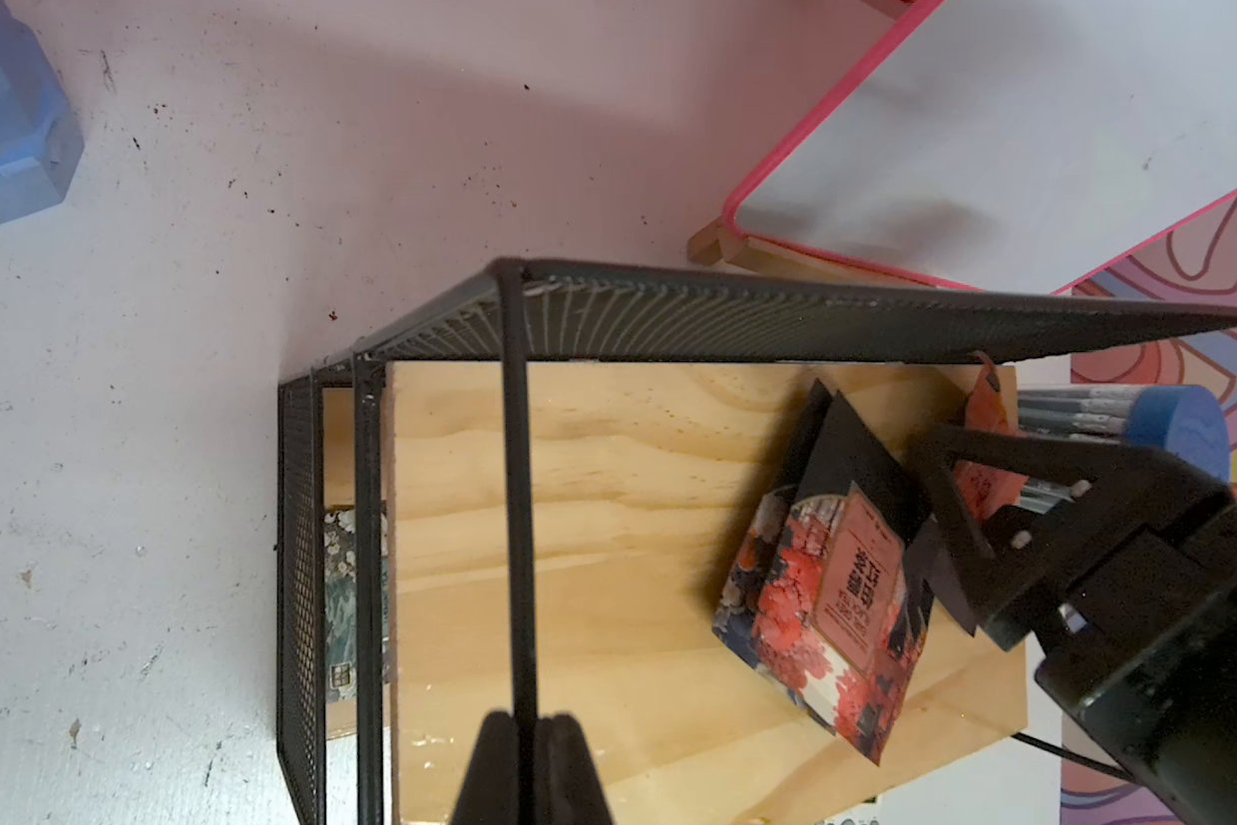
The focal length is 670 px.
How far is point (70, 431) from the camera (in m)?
0.273
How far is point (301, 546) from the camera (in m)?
0.255
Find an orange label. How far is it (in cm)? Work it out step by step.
Position in the image: (862, 561)
Opposite edges: (839, 653), (877, 510)
Size in the image = √((877 − 839)² + (653 − 510)²) = 148 px
Actual size ≈ 4.9 cm
Distance = focal length × actual size ÷ size in the image = 670 × 4.9 ÷ 148 = 22.2 cm
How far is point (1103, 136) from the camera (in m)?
0.362
